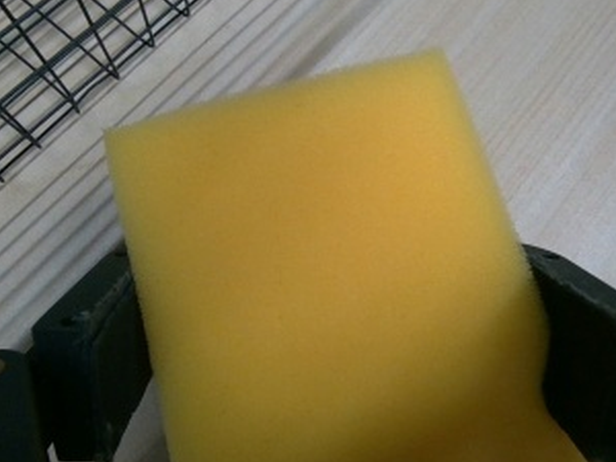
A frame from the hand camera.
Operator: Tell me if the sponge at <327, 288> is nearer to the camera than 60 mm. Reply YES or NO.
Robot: NO.
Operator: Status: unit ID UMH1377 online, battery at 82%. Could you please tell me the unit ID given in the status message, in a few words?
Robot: The unit ID is UMH1377.
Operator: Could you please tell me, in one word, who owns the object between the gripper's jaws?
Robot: Unknown.
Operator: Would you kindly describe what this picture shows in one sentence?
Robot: A yellow sponge-like block sits between the dark jaws of a gripper, above a pale surface with wood-like grain, with part of a black wire grid at the upper left.
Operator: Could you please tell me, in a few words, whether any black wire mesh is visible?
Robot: Yes, at the upper left.
